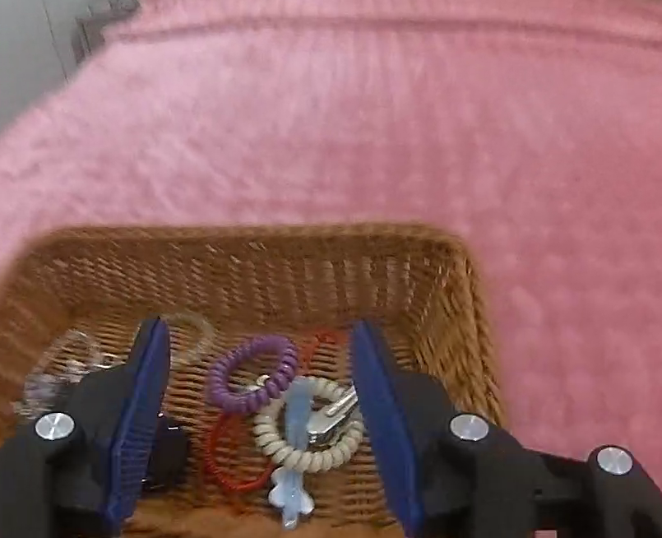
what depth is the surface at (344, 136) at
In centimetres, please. 50.4cm
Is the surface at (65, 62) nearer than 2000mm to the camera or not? yes
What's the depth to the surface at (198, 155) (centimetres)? 49.2cm
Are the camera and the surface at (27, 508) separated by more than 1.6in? yes
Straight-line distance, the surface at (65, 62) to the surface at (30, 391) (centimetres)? 163.9cm
